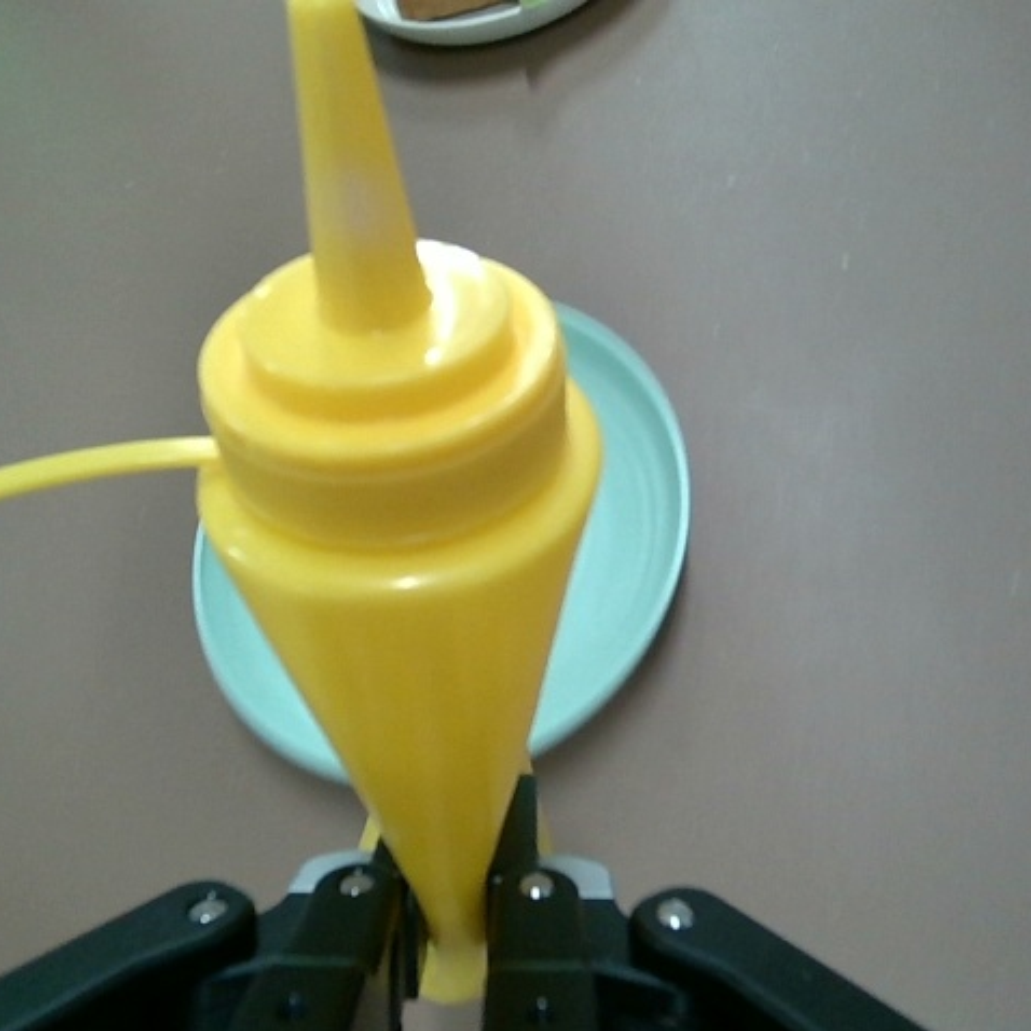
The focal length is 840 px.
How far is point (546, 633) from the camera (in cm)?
9.6
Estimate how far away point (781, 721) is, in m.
0.28
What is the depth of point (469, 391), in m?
0.08
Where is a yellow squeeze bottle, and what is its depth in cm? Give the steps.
Location: (395, 497)
Opposite edges: (221, 460), (576, 542)
Span in pixels = sqrt((576 - 221)^2 + (542 - 460)^2) = 364 px
Real span: about 3.6 cm
Depth = focal length * real span / span in pixels = 840 * 3.6 / 364 = 8.3 cm
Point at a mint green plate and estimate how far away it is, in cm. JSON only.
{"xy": [624, 576], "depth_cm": 31.0}
